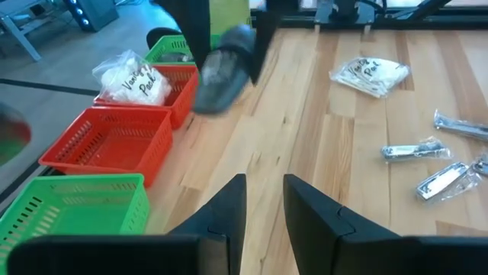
**Question:** Is the white soft packet at x=131, y=78 positioned less than 0.7 m from the arm's fingertips? (Y/N)
**Answer:** Y.

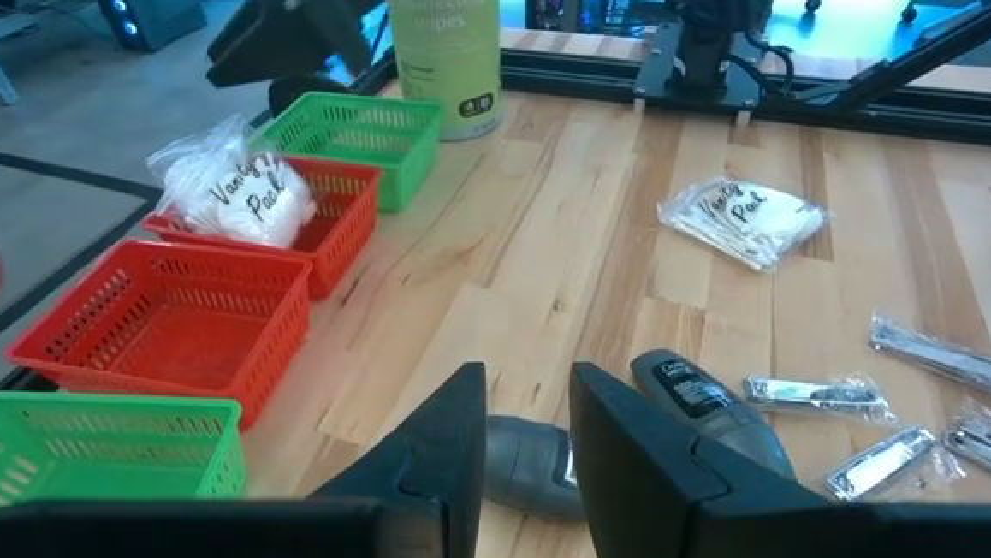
**Question:** Is the crinkled white soft packet at x=238, y=192 positioned less than 0.5 m from the arm's fingertips? (Y/N)
**Answer:** Y.

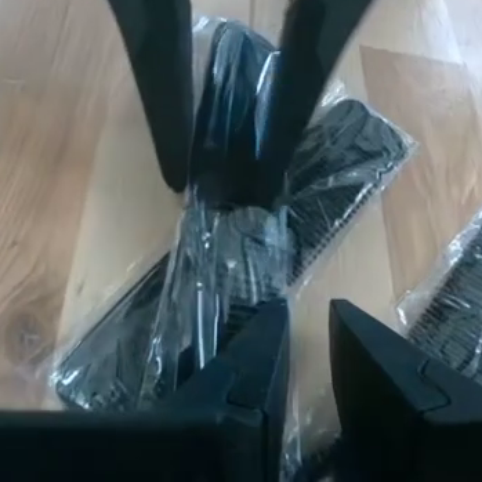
**Question:** Is the long comb at x=231, y=281 positioned less than 0.0094 m from the arm's fingertips? (Y/N)
**Answer:** N.

